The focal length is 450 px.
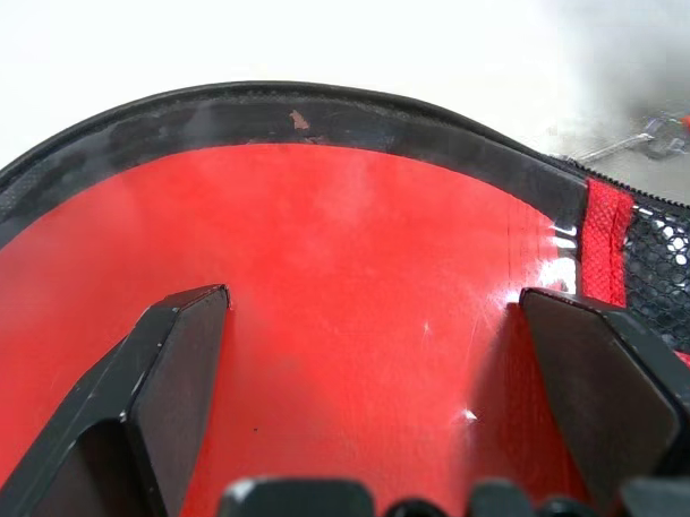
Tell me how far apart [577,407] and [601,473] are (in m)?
0.011

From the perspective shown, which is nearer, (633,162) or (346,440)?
(346,440)

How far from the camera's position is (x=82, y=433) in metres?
0.055

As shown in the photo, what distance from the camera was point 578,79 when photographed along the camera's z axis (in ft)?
0.526

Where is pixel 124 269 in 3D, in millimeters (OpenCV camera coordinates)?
(-54, 3, 108)

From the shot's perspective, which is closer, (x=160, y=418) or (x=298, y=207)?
(x=160, y=418)

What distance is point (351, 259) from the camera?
4.45 inches

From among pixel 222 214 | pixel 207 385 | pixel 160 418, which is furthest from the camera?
pixel 222 214

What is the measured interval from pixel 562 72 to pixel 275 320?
13.7cm

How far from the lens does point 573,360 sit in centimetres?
8.2

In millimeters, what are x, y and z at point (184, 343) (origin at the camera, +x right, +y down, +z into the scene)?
(-27, 14, 74)

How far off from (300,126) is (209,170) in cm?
2.9

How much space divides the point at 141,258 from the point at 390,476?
77 millimetres

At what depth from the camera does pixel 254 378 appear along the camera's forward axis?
98mm

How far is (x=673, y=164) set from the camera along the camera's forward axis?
0.143 metres

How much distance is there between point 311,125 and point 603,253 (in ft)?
0.278

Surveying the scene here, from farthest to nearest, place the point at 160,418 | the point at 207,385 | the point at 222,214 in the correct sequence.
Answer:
the point at 222,214 > the point at 207,385 > the point at 160,418

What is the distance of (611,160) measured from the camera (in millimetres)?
143

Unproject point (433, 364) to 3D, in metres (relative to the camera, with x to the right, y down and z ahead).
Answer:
(0.020, 0.024, 0.101)

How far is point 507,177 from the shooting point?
120 millimetres

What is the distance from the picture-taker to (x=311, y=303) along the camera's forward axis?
0.107m

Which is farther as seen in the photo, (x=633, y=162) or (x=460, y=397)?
(x=633, y=162)

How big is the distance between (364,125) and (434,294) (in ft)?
0.177
